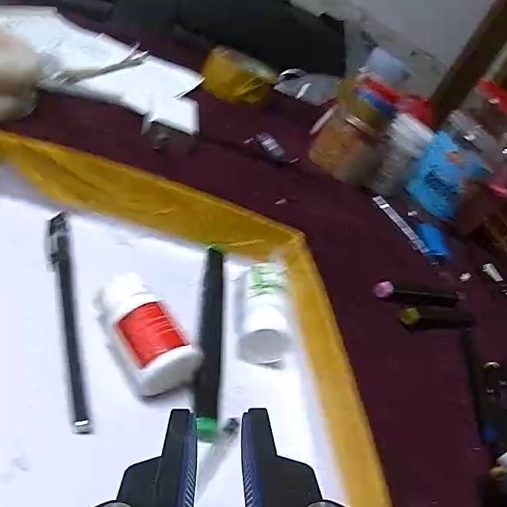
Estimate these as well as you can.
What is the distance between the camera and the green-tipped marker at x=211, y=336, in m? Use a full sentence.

The z-distance from the camera to the green-tipped marker at x=211, y=336 is 0.255 m.

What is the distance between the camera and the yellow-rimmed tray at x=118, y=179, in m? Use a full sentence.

The z-distance from the camera to the yellow-rimmed tray at x=118, y=179 is 0.281 m.

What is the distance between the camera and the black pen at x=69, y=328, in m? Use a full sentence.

The z-distance from the camera to the black pen at x=69, y=328 is 0.223 m.

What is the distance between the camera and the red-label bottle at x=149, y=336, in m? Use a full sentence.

The z-distance from the camera to the red-label bottle at x=149, y=336 is 0.214 m.

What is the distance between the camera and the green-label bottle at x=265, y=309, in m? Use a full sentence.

The z-distance from the camera to the green-label bottle at x=265, y=309 is 0.267 m.

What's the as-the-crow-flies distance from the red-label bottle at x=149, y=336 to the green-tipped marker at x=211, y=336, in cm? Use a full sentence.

Measured point to point, the red-label bottle at x=149, y=336 and the green-tipped marker at x=211, y=336 are 5.0 cm apart.

